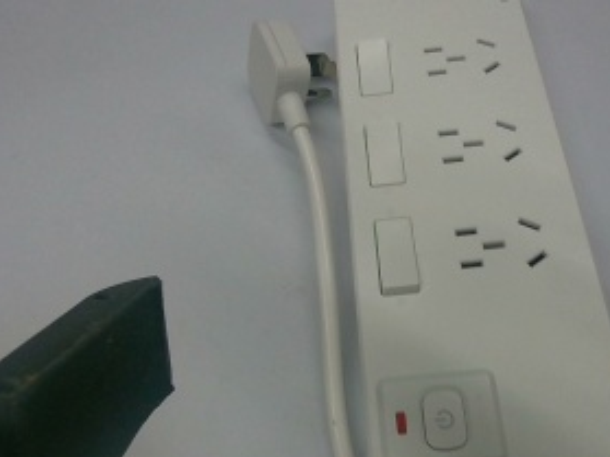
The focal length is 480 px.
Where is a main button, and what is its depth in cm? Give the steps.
Location: (442, 420)
Edge pixels: (444, 390), (444, 449)
Size in pixels = 449 - 390 = 59 px
True size ≈ 1.8 cm
Depth = focal length · true size / size in pixels = 480 · 1.8 / 59 = 14.6 cm
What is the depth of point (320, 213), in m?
0.188
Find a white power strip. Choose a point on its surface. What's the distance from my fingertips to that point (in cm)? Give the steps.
Where the fingertips would meet: at (391, 289), depth ≈ 11.2 cm
White power strip: at (488, 263), depth ≈ 16.9 cm
Ahead = object depth - fingertip depth = 16.9 - 11.2 = 5.7 cm
Right of the fingertips ≈ 3.9 cm
Down from the fingertips ≈ -0.6 cm
Total distance = √(ahead² + right² + down²) = √(5.7² + 3.9² + (-0.6)²) = 6.9 cm
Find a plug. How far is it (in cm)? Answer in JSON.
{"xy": [278, 71], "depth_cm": 19.8}
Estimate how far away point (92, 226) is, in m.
0.217
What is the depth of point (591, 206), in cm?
20.0
